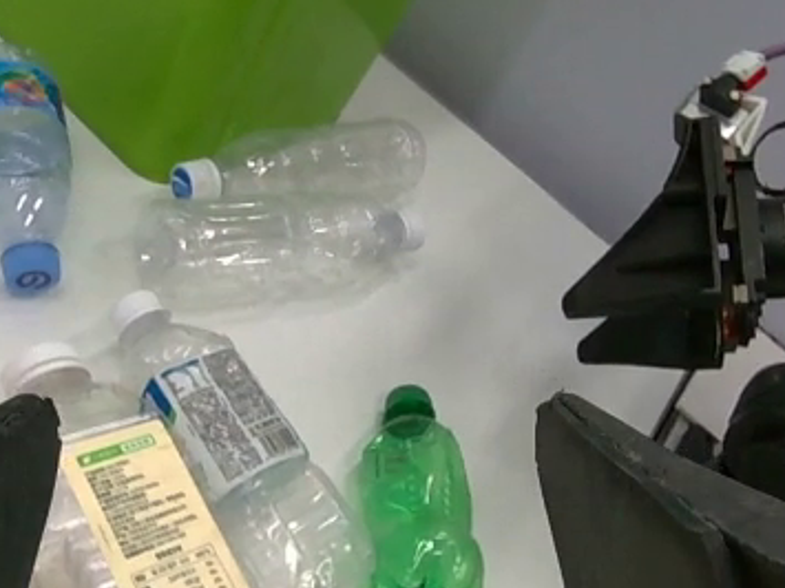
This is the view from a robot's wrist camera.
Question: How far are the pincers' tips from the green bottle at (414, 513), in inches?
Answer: Approx. 13.3 inches

